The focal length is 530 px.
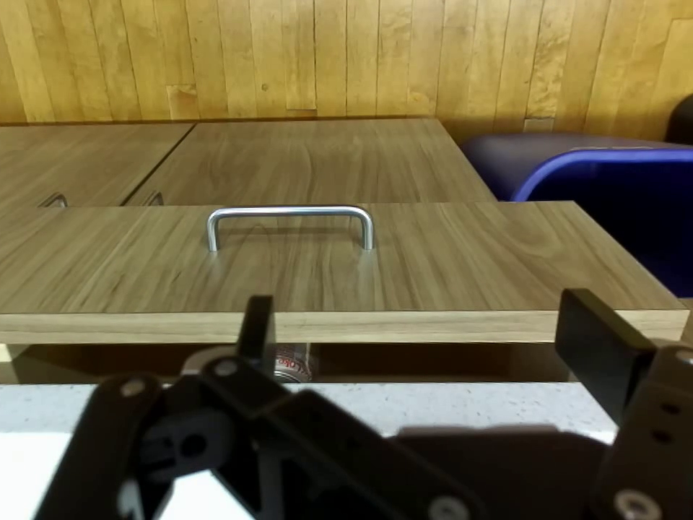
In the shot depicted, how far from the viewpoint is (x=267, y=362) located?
132 millimetres

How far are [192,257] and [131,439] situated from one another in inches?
9.89

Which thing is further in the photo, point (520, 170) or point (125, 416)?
point (520, 170)

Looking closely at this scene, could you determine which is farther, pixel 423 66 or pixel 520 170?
pixel 423 66

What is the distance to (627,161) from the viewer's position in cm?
57.6

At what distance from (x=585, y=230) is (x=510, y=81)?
689 mm

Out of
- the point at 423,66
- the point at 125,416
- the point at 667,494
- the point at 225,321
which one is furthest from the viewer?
the point at 423,66

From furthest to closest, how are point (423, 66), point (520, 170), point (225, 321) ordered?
point (423, 66), point (520, 170), point (225, 321)

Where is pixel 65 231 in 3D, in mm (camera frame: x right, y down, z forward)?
(-197, -20, 360)

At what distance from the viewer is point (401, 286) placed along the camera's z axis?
302 millimetres

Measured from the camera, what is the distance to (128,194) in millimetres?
613

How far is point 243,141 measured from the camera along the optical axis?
816mm

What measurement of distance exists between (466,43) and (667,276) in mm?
503

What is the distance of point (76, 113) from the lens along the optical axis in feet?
3.347

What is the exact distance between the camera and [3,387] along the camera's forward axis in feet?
0.899

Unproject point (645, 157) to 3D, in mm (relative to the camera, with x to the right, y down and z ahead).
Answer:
(311, -107, 571)

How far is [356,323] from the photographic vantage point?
283mm

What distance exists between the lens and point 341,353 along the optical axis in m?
0.342

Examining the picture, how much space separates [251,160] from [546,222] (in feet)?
1.525

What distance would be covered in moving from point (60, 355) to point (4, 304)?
5.8 centimetres

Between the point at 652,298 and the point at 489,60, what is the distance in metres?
0.768

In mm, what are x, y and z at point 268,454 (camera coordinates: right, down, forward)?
(-14, 35, 95)
